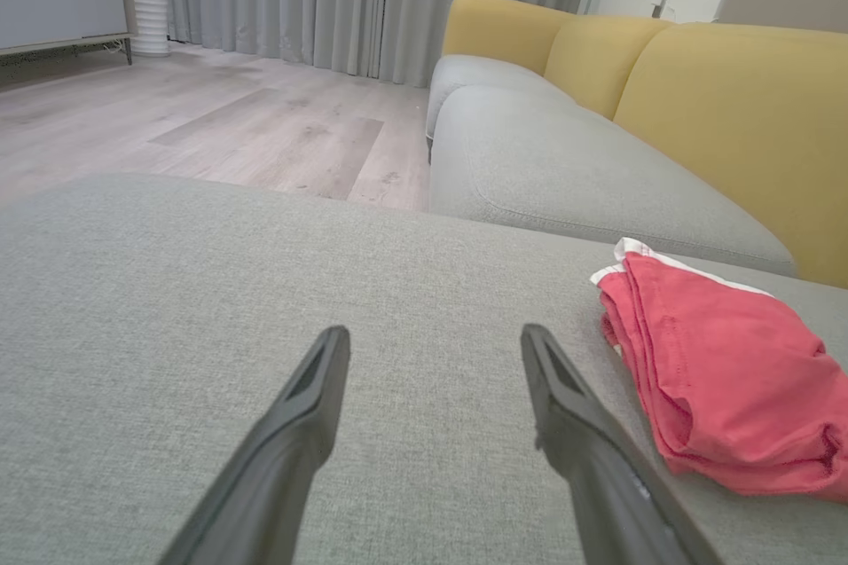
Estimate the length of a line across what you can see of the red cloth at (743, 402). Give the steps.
Real size: about 15.8 cm
Endpoints: (624, 254), (819, 497)
Size in pixels = sqrt((819 - 624)^2 + (497 - 254)^2) = 312 px
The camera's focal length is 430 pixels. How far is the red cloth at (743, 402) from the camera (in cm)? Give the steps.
Distance = focal length * real size / size in pixels = 430 * 15.8 / 312 = 21.8 cm
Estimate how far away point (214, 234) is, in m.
0.328
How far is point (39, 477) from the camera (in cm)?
16.4
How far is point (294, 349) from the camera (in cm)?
23.6
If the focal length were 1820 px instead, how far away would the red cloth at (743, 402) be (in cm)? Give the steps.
Distance = focal length * real size / size in pixels = 1820 * 15.8 / 312 = 92.2 cm
